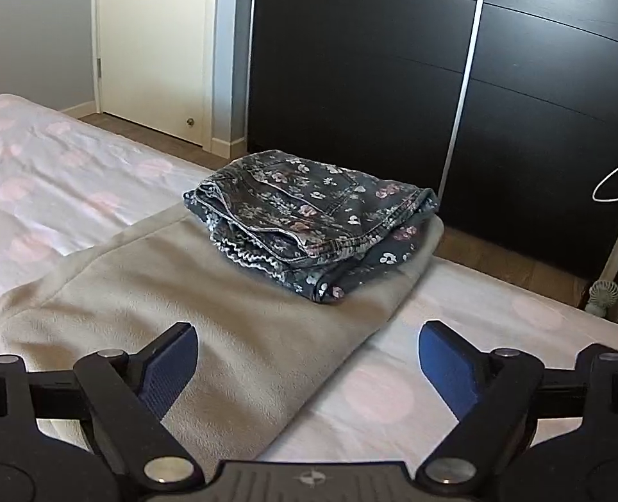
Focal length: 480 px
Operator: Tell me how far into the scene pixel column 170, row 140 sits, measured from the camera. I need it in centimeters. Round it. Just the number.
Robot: 203
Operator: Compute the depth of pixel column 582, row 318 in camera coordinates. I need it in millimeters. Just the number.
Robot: 552
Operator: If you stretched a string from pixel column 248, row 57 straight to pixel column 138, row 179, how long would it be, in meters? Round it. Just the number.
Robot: 1.15
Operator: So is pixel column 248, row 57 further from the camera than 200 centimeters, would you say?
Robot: no
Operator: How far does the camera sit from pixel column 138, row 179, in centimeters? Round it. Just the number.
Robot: 75
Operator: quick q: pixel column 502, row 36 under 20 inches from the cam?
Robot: no
